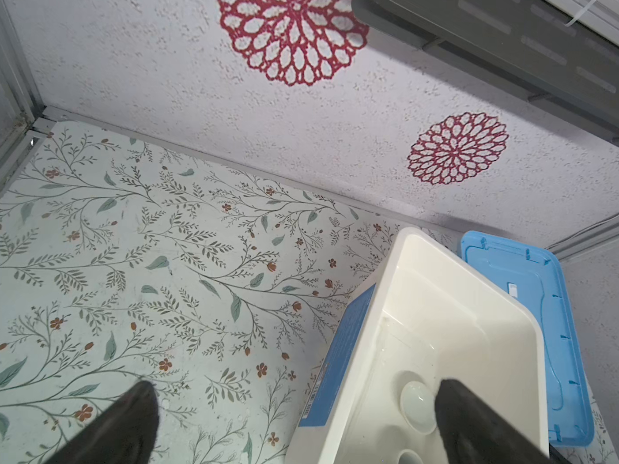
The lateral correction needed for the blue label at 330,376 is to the right.
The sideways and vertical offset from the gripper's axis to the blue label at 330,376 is 4.0 centimetres to the right and 23.8 centimetres down.
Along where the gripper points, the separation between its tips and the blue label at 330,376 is 19.5 centimetres.
